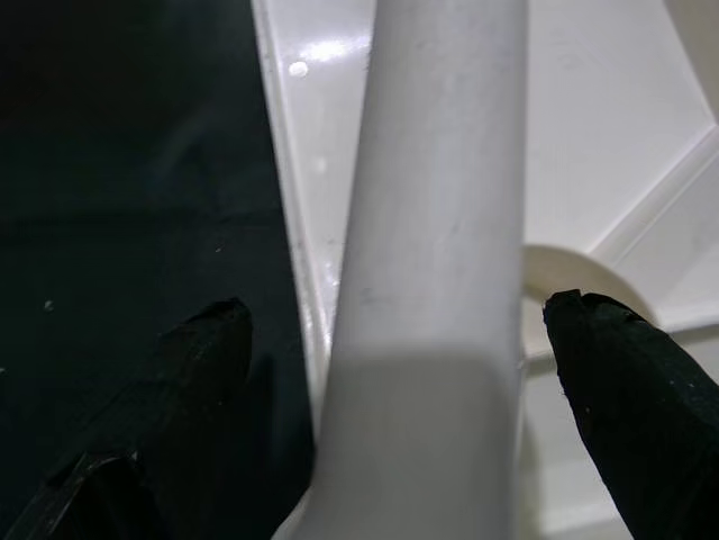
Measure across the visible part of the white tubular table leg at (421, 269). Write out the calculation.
Real size ≈ 4.2 cm
Edge pixels: (342, 266), (521, 275)
Size in the image = √((521 - 342)² + (275 - 266)²) = 179 px
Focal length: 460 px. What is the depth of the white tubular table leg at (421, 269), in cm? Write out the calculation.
Distance from the camera = focal length × real size / size in the image = 460 × 4.2 / 179 = 10.8 cm
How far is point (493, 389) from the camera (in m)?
0.089
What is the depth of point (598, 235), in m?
0.193
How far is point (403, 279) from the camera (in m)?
0.096
